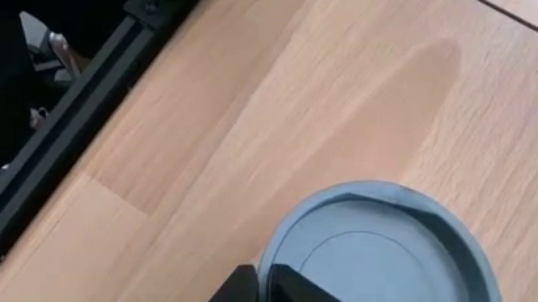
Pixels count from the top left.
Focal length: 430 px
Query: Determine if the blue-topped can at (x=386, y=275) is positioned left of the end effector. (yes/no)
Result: No.
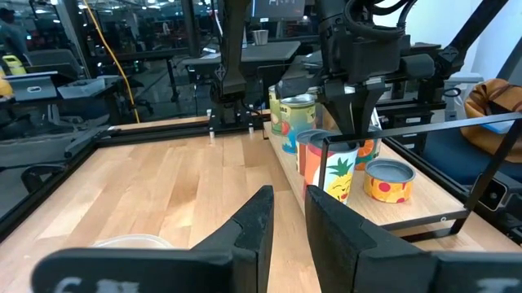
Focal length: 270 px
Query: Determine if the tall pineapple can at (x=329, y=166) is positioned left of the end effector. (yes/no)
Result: No.
